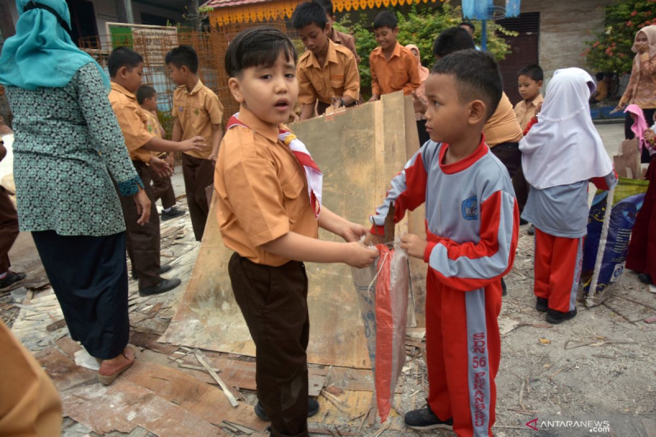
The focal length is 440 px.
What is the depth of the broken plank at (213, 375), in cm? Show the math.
Opposite edges: (195, 350), (237, 406)
Physical size ≈ 47.2 cm
Size in pixels = √((237 − 195)² + (406 − 350)²) = 70 px
Depth = focal length × physical size / size in pixels = 440 × 47.2 / 70 = 296.7 cm
